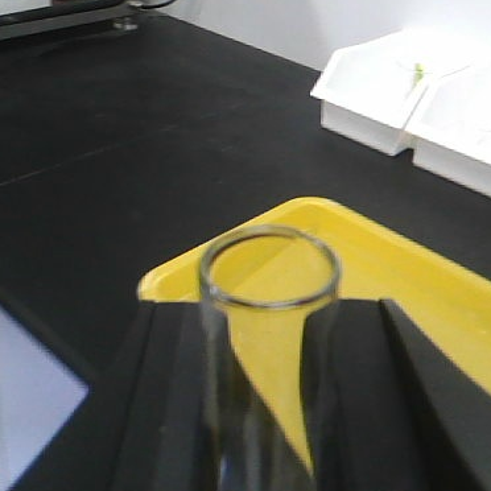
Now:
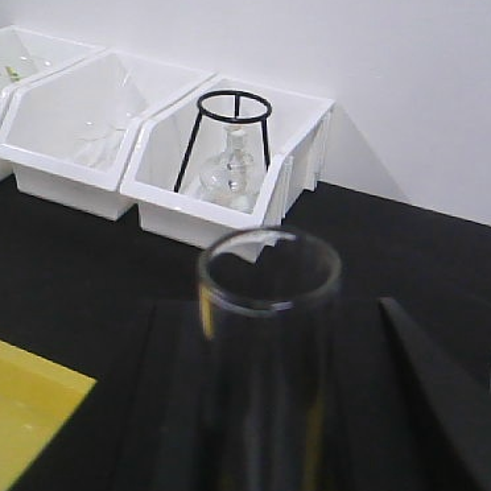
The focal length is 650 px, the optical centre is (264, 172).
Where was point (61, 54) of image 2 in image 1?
[443, 59]
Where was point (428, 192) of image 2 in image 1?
out of view
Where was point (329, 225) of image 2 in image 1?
out of view
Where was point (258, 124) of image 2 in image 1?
out of view
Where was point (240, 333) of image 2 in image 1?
moved
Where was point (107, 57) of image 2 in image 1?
[489, 65]
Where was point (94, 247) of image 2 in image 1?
[489, 217]
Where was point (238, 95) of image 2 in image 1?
out of view
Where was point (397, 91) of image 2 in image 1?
out of view
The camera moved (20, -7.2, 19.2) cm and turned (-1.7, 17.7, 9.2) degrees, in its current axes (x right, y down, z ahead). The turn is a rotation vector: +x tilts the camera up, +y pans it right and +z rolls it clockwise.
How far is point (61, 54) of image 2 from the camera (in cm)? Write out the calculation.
Match in image 1: (443, 59)
Lens distortion: small
Corrected for the turn = (443, 59) rotated by (1.7, -17.7, -9.2) degrees = (218, 32)
Disparity in x = 218 - 61 = 157 px
Pixels from centre = 218 - 264 = -46 px
Depth = (focal length * move right - pixels from centre * move ahead) / disparity = (650 * 20 - (-46) * 19.2) / 157 = (13000 - (-883.2)) / 157 = 13883.2 / 157 = 88.4 cm
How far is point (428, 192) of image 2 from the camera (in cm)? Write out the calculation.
Match in image 1: out of view, so can't triangulate
Estimated depth ≈ 80.7 cm
